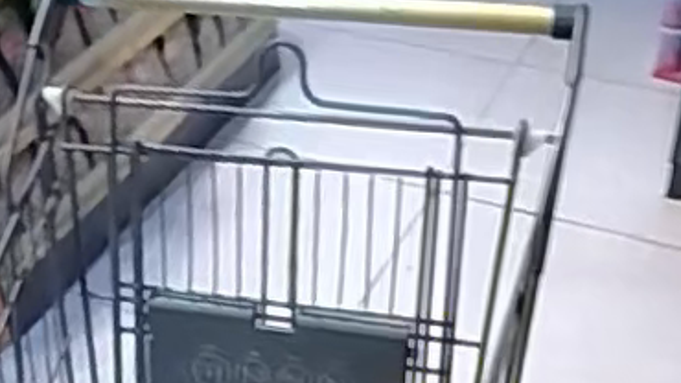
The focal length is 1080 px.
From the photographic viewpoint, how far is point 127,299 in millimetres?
1077

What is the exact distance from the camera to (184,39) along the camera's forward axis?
8.349 ft

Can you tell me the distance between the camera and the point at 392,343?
1002 mm

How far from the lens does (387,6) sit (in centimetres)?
97.4

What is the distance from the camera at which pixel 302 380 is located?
105.1 cm

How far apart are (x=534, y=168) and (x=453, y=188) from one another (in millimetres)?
75

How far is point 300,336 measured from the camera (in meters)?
1.027

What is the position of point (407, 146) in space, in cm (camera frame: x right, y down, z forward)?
(6.0, -4.0, 97.0)

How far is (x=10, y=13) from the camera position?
174.8 cm

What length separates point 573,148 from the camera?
8.995ft

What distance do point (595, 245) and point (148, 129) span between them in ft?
4.677

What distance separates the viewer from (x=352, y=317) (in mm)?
1002

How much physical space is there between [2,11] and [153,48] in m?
0.673

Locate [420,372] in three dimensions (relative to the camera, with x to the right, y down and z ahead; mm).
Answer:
(76, 171, 1014)

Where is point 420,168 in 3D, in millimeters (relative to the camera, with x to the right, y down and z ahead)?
(72, -21, 971)
